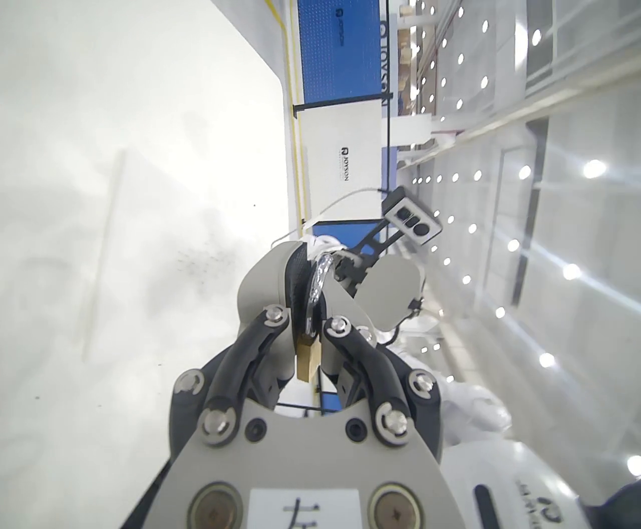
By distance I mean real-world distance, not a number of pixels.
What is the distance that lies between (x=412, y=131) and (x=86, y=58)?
6.45m

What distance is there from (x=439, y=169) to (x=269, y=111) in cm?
715.5

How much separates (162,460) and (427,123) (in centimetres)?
675.6

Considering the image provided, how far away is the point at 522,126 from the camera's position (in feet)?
13.66

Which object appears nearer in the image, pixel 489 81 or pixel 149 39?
pixel 149 39

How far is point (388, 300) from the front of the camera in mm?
179

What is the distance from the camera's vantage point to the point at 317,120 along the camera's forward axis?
2.95 m

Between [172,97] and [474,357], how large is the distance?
6.96m

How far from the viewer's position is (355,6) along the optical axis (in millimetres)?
2413

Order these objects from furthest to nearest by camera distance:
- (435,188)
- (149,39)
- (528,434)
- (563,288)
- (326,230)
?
1. (435,188)
2. (528,434)
3. (563,288)
4. (326,230)
5. (149,39)

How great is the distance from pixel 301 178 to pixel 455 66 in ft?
17.72

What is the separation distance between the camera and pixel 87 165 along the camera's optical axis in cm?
18.8

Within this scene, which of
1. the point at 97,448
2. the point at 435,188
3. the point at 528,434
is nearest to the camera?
the point at 97,448

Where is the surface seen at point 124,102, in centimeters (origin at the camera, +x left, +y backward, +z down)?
(17.8, -21.5, -15.5)

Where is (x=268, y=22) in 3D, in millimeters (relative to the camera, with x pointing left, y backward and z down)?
(397, -2060, -2223)

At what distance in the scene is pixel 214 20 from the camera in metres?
0.33

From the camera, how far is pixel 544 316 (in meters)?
4.21

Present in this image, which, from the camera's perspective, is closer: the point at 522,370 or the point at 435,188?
the point at 522,370

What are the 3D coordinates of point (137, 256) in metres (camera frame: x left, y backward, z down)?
(0.179, -0.240, -0.009)

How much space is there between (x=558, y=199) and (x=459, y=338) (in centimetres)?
358.3

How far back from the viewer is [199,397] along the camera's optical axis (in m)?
0.07

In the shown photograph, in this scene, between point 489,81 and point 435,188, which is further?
point 435,188

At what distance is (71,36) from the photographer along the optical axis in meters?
0.16
